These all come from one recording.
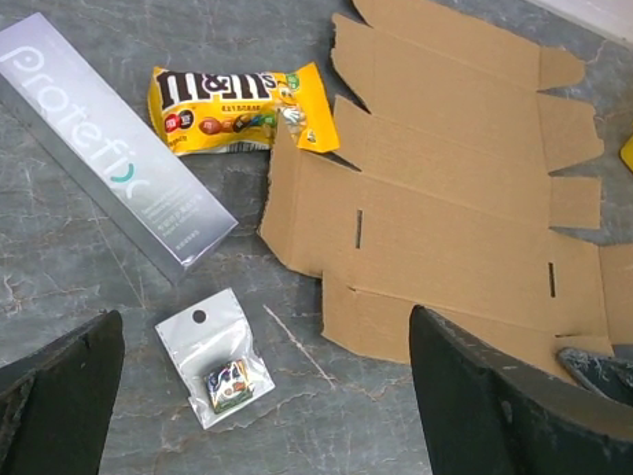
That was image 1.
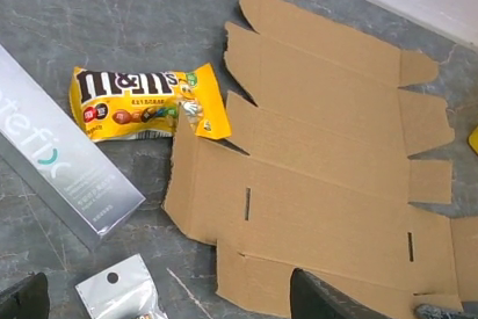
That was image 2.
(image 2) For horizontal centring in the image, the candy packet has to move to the right.
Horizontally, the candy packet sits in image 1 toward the left.
